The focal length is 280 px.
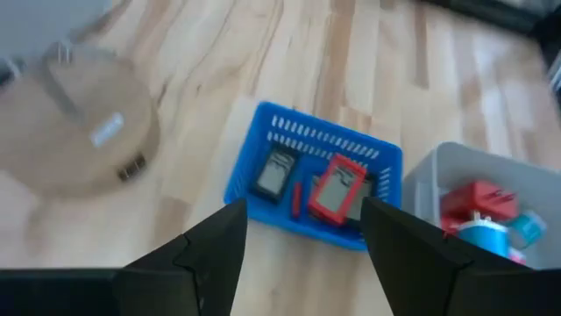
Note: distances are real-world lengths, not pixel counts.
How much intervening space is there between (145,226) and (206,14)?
0.306 meters

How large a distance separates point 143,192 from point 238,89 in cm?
16.5

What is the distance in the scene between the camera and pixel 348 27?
45.4 cm

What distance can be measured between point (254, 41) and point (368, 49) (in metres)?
0.177

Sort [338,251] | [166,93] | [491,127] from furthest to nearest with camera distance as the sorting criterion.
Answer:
[491,127], [166,93], [338,251]

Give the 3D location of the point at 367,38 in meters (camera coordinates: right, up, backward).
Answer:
(0.136, 0.196, -0.451)

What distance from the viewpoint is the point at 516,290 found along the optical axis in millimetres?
45

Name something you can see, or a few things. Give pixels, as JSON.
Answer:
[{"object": "blue tray", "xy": [312, 179]}]

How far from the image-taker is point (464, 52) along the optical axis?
1.593 ft

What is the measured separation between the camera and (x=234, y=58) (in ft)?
1.239

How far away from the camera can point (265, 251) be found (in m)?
0.275

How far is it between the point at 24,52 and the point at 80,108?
0.275ft

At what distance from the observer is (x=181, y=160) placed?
0.300 m

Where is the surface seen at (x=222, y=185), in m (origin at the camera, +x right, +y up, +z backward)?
(-0.063, -0.026, -0.296)

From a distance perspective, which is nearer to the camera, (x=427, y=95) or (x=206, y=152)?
(x=206, y=152)

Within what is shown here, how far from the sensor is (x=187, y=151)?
0.306 metres

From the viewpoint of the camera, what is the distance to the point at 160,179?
28.6 centimetres

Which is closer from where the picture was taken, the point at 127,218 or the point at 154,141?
the point at 127,218
